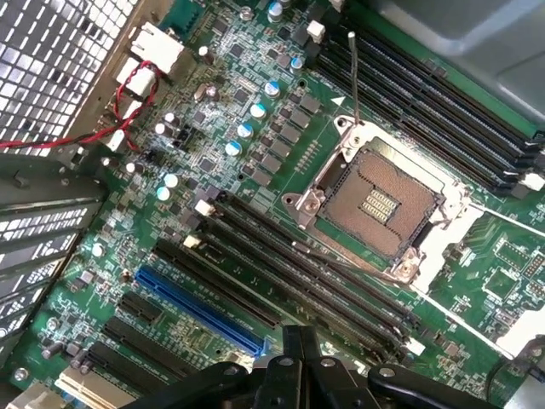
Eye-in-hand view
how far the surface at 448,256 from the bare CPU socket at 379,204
Somewhere around 2.0in.

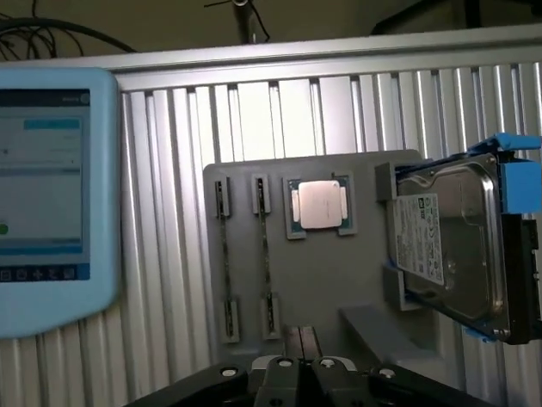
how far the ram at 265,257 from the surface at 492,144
Somewhere around 7.9in.

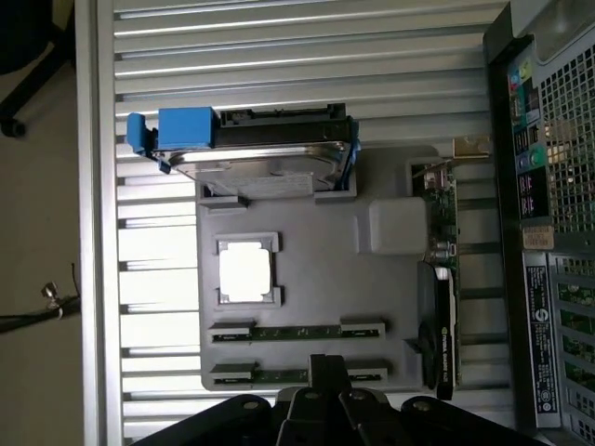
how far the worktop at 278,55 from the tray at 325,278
Somewhere around 8.4in.

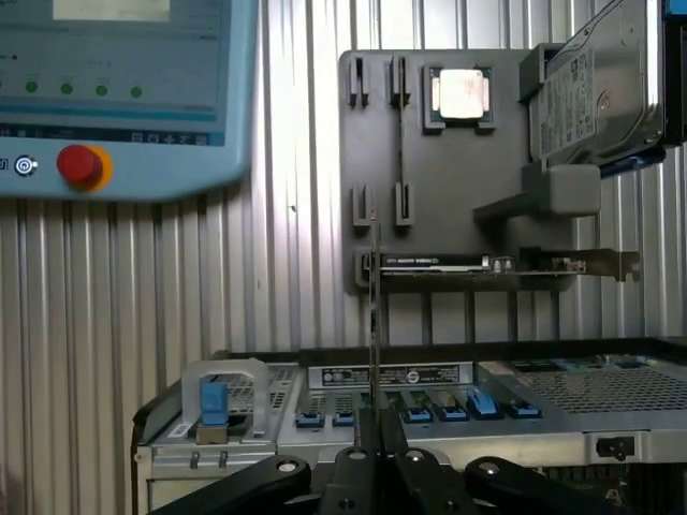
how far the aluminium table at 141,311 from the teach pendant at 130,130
Somewhere around 6.2in.

